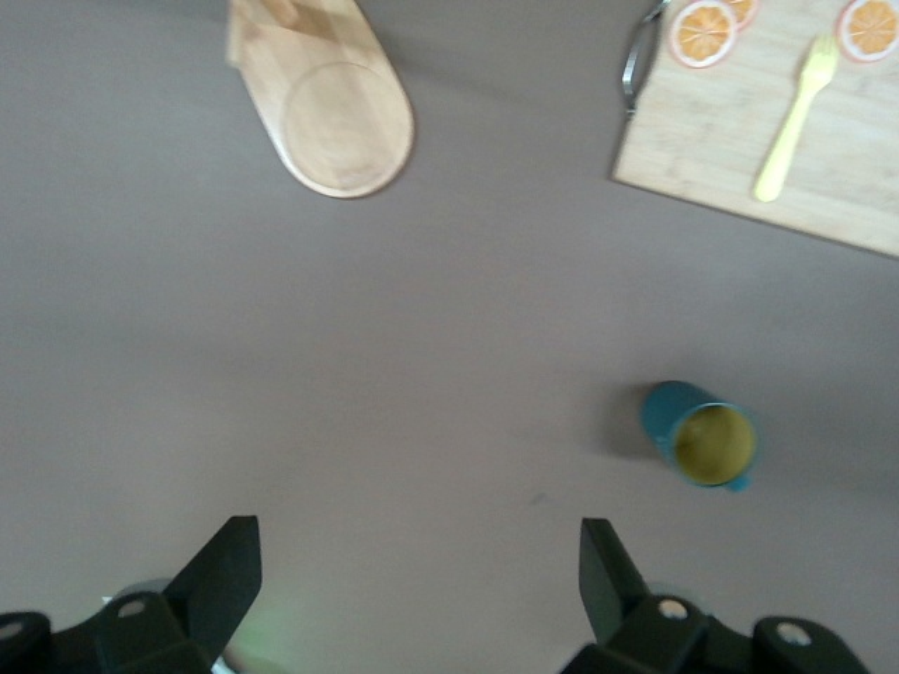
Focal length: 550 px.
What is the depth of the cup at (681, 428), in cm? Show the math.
Actual size ≈ 11.7 cm
Edge pixels: (640, 409), (752, 462)
Apparent size = sqrt((752 - 640)^2 + (462 - 409)^2) = 124 px
Distance from the camera = focal length * actual size / apparent size = 550 * 11.7 / 124 = 51.9 cm
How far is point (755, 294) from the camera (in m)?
0.567
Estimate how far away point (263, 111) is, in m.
0.540
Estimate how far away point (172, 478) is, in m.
0.620
